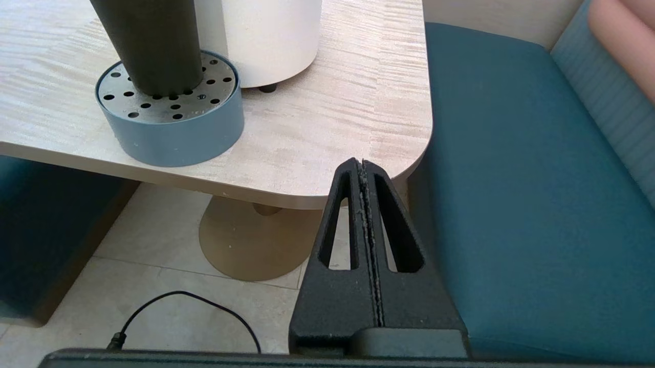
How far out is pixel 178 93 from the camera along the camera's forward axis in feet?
0.924

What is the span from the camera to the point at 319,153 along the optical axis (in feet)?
1.014

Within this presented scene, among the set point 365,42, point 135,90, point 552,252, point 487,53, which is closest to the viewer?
point 135,90

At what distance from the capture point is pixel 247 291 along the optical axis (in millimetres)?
910

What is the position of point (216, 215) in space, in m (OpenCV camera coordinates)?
(-0.366, 0.098, 1.069)

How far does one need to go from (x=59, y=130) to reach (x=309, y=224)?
80.8 cm

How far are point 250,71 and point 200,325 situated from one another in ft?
2.433

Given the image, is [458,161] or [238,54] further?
[458,161]

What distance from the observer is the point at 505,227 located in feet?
2.057

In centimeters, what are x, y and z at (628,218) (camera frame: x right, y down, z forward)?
(61.4, 6.9, 66.9)

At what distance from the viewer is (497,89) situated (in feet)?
3.033

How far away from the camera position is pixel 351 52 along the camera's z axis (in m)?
0.441

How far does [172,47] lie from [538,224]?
2.233 ft

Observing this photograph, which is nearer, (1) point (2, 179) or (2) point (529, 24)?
(1) point (2, 179)

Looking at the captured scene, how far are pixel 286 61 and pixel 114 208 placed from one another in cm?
88.6

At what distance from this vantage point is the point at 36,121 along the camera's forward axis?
307mm

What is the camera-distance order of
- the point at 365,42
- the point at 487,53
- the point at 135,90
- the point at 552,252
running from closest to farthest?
the point at 135,90
the point at 365,42
the point at 552,252
the point at 487,53

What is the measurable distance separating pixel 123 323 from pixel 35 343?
0.196 m

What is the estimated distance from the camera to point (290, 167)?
0.291 metres

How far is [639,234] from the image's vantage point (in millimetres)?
648

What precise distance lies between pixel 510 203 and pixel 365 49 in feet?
1.461

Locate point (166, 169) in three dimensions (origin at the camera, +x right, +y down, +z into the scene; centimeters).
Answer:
(-13.8, -1.3, 27.8)

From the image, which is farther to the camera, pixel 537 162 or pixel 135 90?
pixel 537 162
